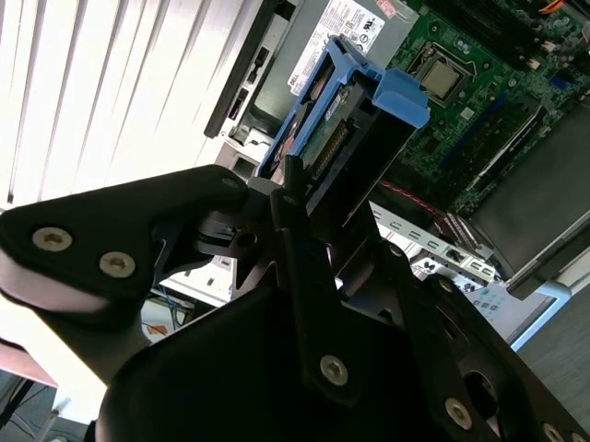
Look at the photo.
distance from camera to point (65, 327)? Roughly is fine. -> approx. 7 cm
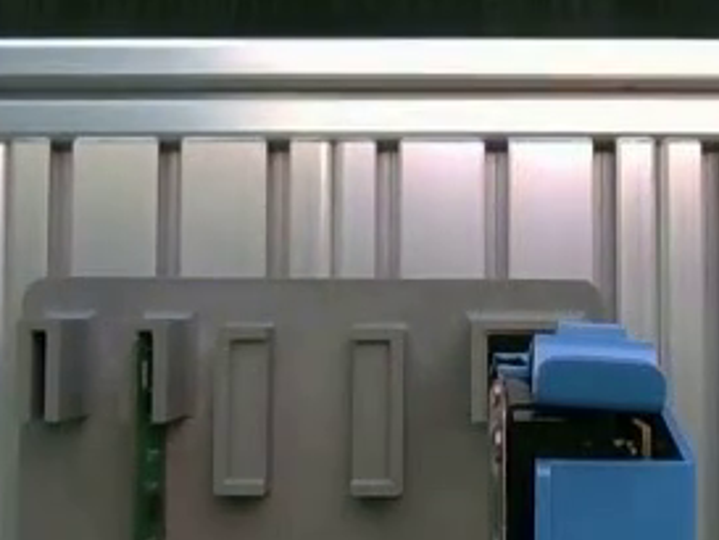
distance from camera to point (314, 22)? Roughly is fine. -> approx. 122 cm
